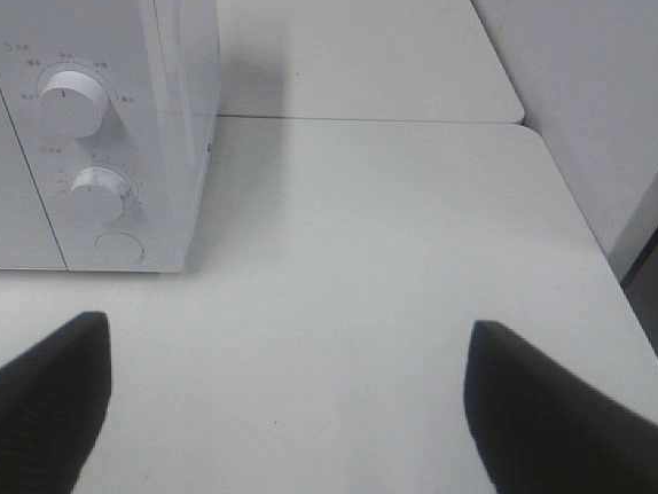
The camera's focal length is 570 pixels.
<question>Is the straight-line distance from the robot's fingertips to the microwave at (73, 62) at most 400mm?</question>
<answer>Yes.</answer>
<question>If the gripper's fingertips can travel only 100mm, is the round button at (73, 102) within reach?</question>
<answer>No.</answer>
